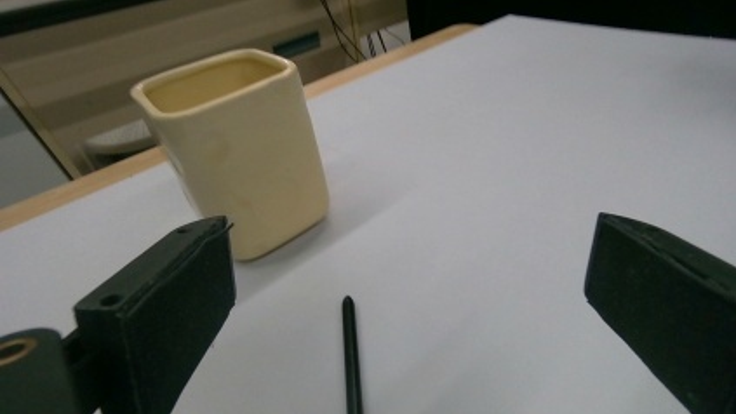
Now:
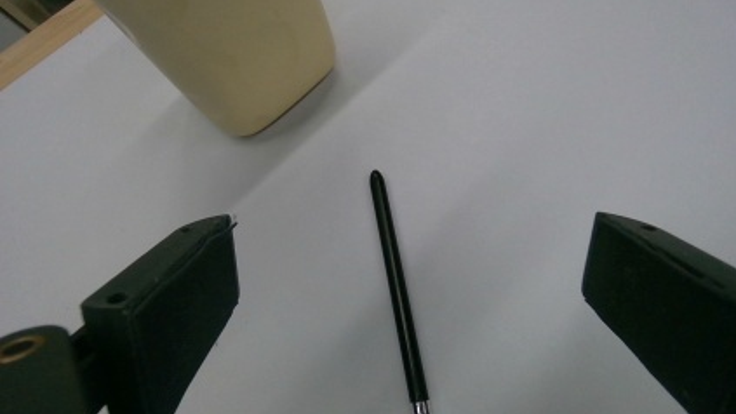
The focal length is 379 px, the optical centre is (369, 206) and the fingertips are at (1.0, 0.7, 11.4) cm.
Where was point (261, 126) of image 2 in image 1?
[259, 254]
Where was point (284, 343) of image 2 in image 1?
out of view
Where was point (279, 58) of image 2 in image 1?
[283, 202]
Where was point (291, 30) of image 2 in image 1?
[296, 183]
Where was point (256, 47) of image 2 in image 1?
[268, 191]
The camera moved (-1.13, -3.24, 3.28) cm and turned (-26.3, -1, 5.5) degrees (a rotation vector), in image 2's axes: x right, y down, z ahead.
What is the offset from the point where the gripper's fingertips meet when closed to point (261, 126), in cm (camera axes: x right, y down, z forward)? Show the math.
Match in image 1: (259, 254)
Lens distortion: small
Corrected for the turn = (259, 254) rotated by (26.3, 1, -5.5) degrees = (258, 86)
Shift in y = 86 - 126 = -40 px
Pixels from centre = 86 - 206 = -120 px
Depth = (focal length * move down - pixels from centre * move ahead) / shift = (379 * (-3.24) - (-120) * 3.28) / (-40) = (-1227.96 - (-393.6)) / (-40) = -834.36 / (-40) = 20.9 cm
Right of the camera = (x - centre x) * depth / focal length = (261 - 369) * 20.9 / 379 = -6.0 cm
Down from the camera = (y - centre y) * depth / focal length = (126 - 206) * 20.9 / 379 = -4.4 cm
From the fingertips = (right, down, depth) - fingertips = (-6.0, -4.4, 20.9) - (1.0, 0.7, 11.4) = (-7.0, -5.1, 9.5) cm
Would the fingertips close on that exact spot? no
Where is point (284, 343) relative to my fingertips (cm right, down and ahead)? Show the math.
Match in image 1: out of view, so can't triangulate
Depth by eye ~ 16.5 cm
Right of the camera = (x - centre x) * depth / focal length = (284 - 369) * 16.5 / 379 = -3.7 cm
Down from the camera = (y - centre y) * depth / focal length = (343 - 206) * 16.5 / 379 = 6.0 cm
From the fingertips = (right, down, depth) - fingertips = (-3.7, 6.0, 16.5) - (1.0, 0.7, 11.4) = (-4.7, 5.3, 5.1) cm
Would the fingertips close on that exact spot? no
